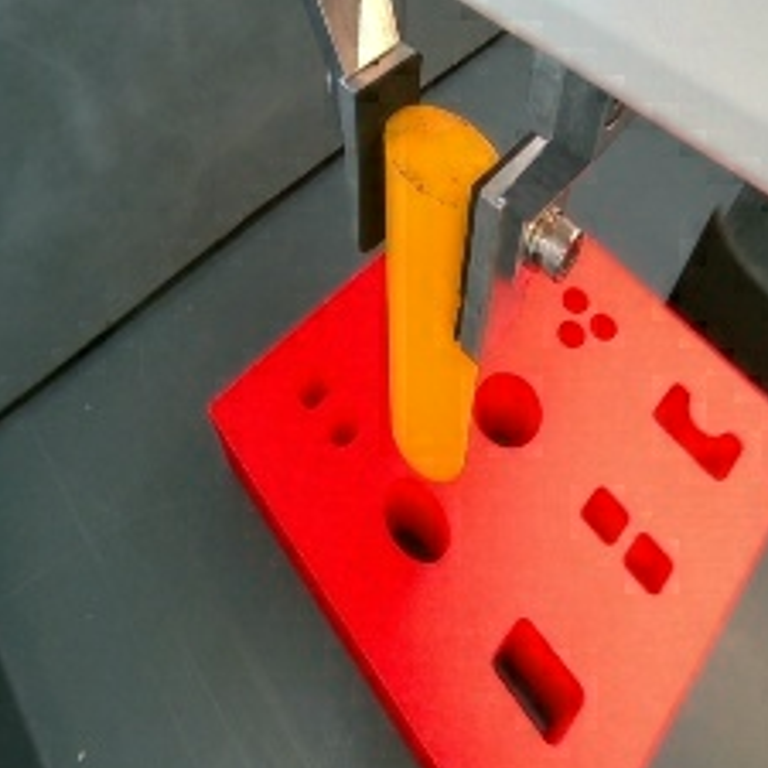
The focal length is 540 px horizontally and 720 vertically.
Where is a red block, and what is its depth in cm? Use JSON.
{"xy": [534, 622], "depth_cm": 23.7}
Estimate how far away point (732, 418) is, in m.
0.284
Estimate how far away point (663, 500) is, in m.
0.263
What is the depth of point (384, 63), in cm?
13.4
